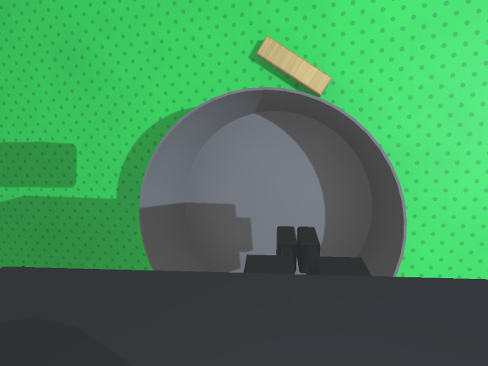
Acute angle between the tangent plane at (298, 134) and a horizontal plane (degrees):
0
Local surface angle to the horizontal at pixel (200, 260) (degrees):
78
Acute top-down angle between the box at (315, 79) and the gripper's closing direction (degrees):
33
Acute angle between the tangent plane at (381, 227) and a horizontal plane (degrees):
80
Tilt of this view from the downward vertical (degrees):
17
